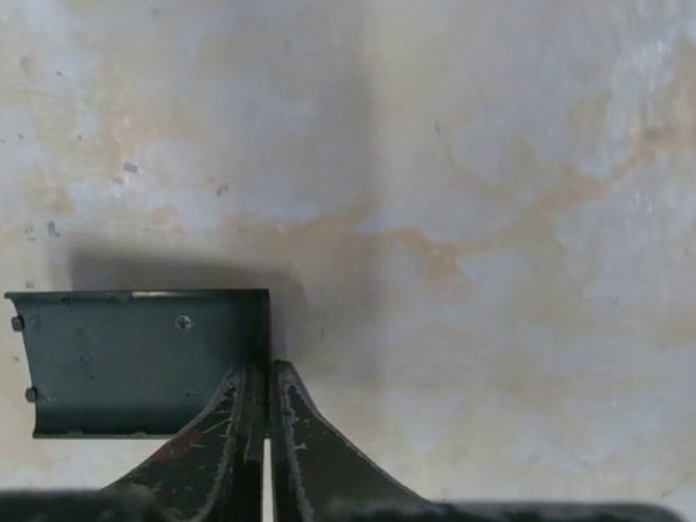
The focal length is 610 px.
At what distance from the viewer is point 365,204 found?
0.441 feet

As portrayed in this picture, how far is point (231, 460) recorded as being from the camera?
0.274 feet

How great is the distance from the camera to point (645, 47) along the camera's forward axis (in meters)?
0.117

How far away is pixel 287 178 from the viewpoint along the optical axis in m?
0.134

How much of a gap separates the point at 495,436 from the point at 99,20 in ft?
0.432

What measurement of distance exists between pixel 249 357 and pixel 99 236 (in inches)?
1.86

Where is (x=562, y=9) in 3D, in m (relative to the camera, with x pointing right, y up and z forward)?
(0.038, 0.045, 0.116)

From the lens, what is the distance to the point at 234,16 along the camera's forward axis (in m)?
0.122

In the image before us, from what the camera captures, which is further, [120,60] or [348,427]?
[348,427]

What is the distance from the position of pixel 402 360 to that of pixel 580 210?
0.168 ft

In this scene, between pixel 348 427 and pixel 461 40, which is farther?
pixel 348 427

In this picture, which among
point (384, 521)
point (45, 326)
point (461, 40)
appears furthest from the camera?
point (45, 326)

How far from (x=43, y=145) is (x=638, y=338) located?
14.1 cm

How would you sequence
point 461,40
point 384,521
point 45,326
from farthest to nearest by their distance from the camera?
point 45,326 → point 461,40 → point 384,521

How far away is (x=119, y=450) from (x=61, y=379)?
0.035m

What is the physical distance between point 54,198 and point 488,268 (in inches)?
4.06

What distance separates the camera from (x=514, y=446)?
153 millimetres

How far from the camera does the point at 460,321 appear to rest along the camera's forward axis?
0.467 ft

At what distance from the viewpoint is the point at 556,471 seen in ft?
0.507

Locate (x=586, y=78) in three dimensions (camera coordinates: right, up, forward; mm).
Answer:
(44, 34, 120)

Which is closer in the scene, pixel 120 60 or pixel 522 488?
pixel 120 60

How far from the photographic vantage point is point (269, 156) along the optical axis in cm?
13.2

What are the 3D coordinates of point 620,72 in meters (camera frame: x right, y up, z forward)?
(0.049, 0.034, 0.119)
